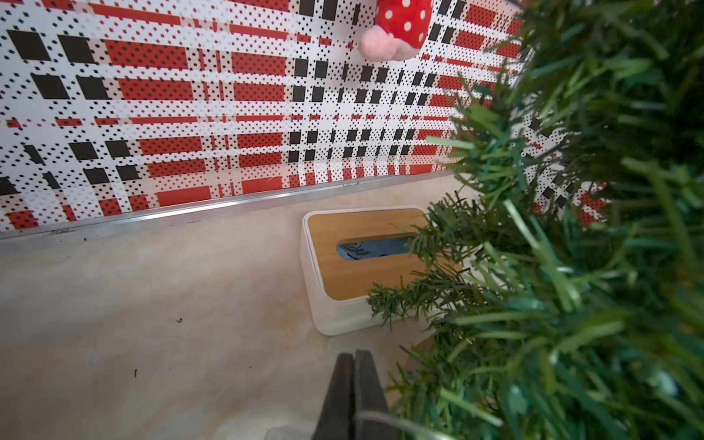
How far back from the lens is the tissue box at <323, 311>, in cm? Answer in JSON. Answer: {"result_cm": 24.8}
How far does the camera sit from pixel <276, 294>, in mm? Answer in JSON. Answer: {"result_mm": 297}
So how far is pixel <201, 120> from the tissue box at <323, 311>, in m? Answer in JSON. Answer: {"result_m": 0.283}
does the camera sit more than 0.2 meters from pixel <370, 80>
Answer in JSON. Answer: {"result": true}
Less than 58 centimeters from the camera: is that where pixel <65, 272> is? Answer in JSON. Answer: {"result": true}
